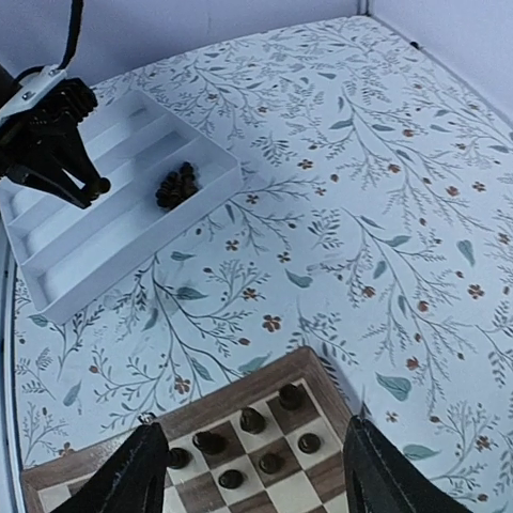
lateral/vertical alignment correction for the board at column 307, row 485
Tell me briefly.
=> Roughly 4.0 cm to the right and 15.5 cm down.
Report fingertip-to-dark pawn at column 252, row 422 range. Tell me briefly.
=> Approximately 16.6 cm.
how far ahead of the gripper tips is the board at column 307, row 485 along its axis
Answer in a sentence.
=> That'd be 6.7 cm.
